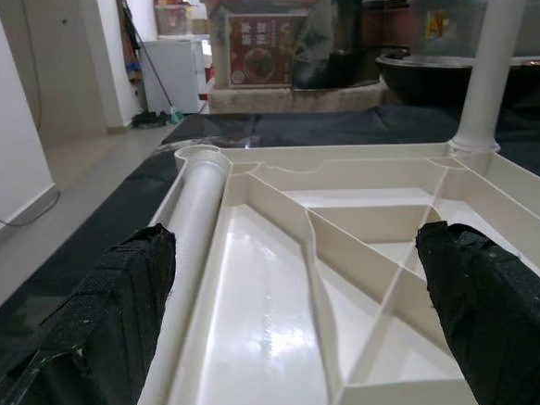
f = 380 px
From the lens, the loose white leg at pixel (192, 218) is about 11.6 inches away.
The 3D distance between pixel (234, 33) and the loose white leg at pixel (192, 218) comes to 33.8 inches.
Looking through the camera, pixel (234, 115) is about 29.5 inches away.
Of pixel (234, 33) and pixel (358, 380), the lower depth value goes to pixel (358, 380).
